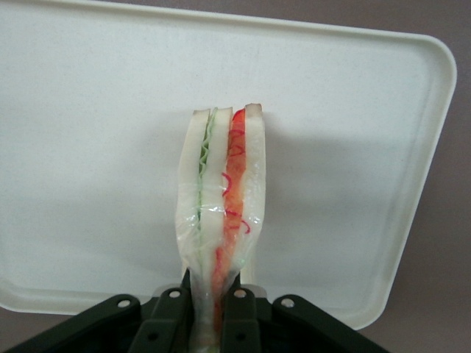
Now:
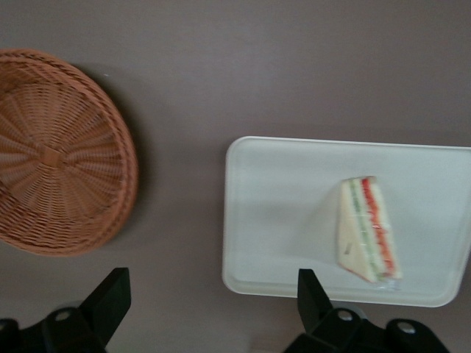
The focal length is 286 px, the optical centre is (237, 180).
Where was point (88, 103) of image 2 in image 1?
out of view
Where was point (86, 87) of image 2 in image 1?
out of view
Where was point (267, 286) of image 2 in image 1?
[71, 299]
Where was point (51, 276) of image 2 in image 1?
out of view
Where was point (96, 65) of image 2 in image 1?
out of view
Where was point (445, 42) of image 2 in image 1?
out of view
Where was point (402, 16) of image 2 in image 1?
out of view
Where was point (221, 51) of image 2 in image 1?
out of view
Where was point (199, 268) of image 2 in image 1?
out of view
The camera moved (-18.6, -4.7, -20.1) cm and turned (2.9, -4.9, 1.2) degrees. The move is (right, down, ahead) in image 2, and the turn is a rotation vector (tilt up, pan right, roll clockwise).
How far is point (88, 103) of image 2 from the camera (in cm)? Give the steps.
Same point in image 1: out of view, so can't triangulate
Estimated depth ≈ 40.6 cm
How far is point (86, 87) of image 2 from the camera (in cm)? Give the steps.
Same point in image 1: out of view, so can't triangulate
Estimated depth ≈ 35.8 cm
